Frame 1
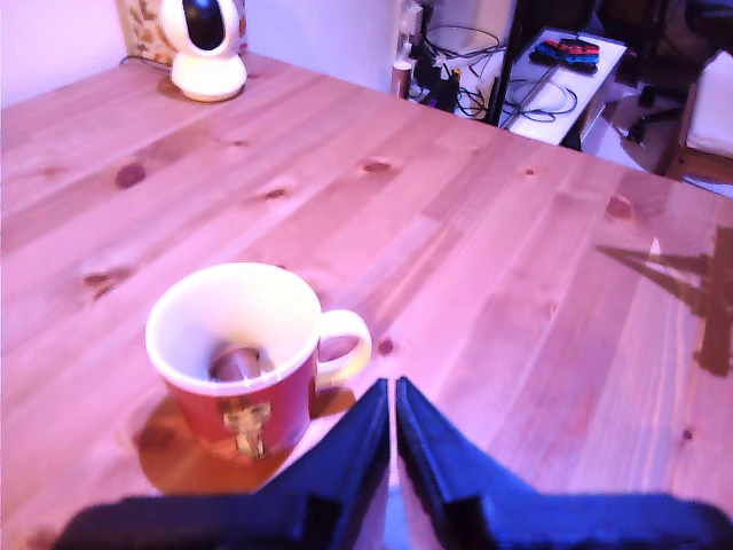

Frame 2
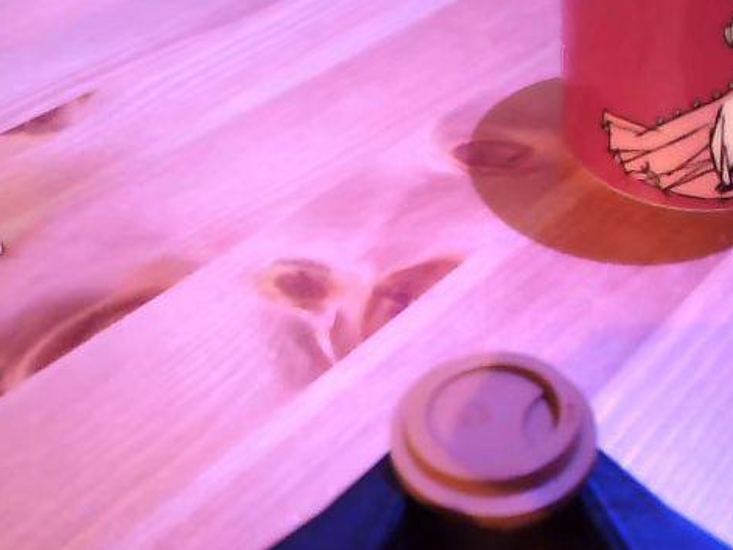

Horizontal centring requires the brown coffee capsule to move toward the left.
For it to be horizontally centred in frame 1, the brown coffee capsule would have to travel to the right.
